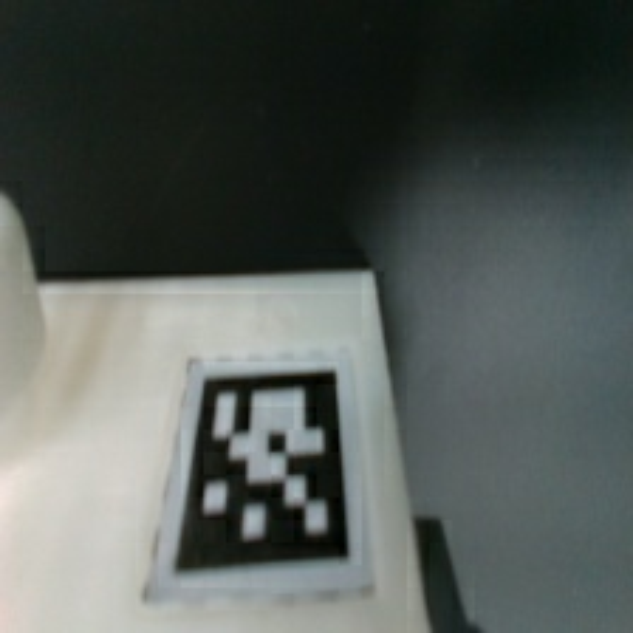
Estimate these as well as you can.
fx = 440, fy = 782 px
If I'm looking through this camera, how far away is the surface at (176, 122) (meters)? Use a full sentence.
The distance from the camera to the surface at (176, 122) comes out to 0.073 meters.
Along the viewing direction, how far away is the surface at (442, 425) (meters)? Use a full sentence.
The depth at the surface at (442, 425) is 0.094 meters.
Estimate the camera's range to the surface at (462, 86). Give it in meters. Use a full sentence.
The distance from the camera to the surface at (462, 86) is 0.072 meters.
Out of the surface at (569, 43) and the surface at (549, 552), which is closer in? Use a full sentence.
In the depth comparison of the surface at (569, 43) and the surface at (549, 552), the closer one is the surface at (569, 43).
